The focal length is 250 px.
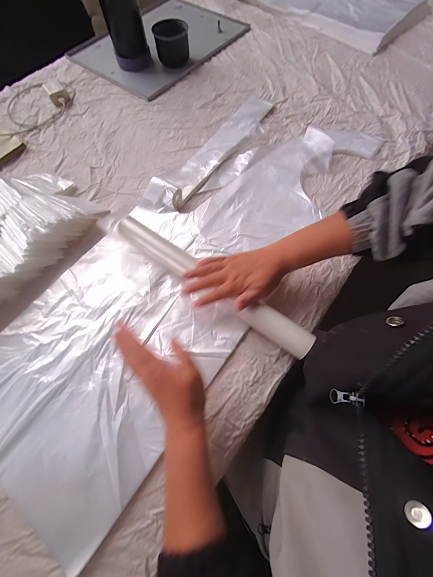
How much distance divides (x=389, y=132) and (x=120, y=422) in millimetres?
754

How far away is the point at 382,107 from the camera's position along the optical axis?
57.9 centimetres

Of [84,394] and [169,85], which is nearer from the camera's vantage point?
[84,394]

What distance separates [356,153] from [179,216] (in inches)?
15.51

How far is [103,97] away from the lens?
63.8 cm

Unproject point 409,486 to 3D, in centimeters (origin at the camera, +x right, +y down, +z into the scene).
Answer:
(10.1, 10.4, 13.2)

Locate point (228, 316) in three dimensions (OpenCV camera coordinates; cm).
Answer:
(1.9, 4.4, 39.9)

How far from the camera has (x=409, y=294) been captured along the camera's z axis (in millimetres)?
262

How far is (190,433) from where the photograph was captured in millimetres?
268

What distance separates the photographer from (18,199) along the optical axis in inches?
17.40

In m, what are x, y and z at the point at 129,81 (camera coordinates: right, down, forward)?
(-0.226, -0.540, 0.659)

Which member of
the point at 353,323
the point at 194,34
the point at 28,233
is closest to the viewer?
the point at 353,323

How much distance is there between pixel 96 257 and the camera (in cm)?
44.2

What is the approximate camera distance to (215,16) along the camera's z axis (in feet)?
2.51

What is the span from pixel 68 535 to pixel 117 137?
696mm

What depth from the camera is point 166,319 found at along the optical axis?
40.1 cm

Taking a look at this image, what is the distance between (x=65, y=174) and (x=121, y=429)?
20.01 inches

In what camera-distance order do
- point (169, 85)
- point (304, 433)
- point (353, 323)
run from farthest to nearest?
point (169, 85) > point (304, 433) > point (353, 323)

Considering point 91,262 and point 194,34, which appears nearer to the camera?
point 91,262

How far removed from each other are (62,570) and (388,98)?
3.317 feet

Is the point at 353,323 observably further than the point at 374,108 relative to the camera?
No

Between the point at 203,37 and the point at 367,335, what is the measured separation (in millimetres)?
944

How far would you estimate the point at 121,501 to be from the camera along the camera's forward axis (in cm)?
30.2
